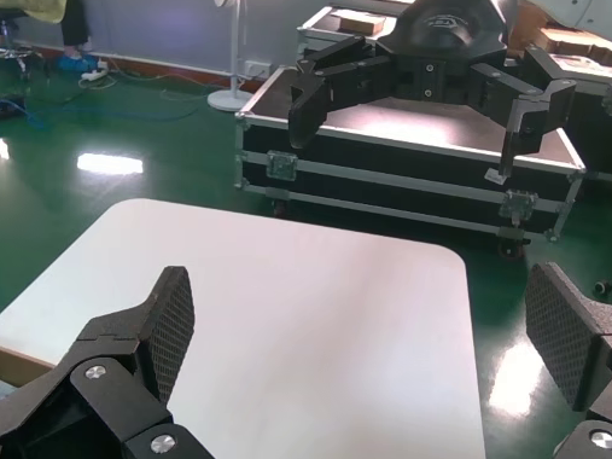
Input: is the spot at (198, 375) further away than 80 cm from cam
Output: No
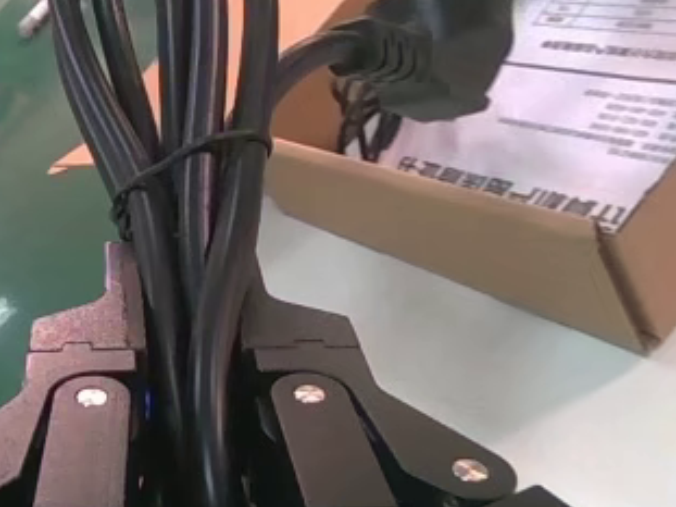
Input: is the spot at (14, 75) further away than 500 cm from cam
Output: No
